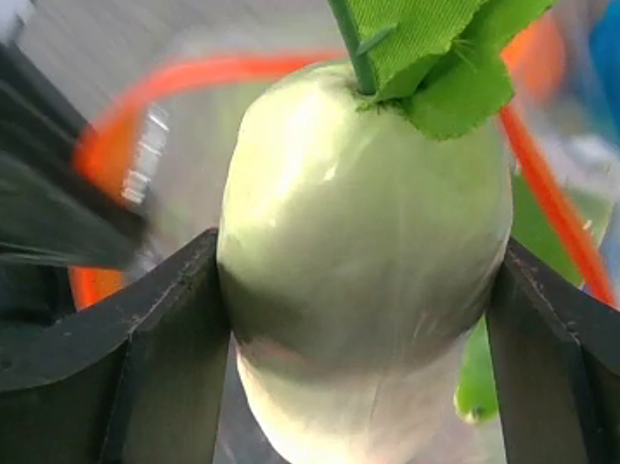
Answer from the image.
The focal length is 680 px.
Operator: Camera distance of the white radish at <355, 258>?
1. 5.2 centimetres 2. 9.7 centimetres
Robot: 2.
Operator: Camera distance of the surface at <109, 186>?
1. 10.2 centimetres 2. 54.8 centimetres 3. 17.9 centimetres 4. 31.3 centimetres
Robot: 3.
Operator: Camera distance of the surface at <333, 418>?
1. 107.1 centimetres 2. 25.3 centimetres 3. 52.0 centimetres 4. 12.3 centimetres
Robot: 4.
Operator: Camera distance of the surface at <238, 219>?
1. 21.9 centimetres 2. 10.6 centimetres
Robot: 2.
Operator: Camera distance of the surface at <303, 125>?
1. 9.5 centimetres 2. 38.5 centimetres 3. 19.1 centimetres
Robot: 1.
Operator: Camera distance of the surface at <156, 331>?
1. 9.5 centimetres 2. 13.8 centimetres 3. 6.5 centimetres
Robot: 1.
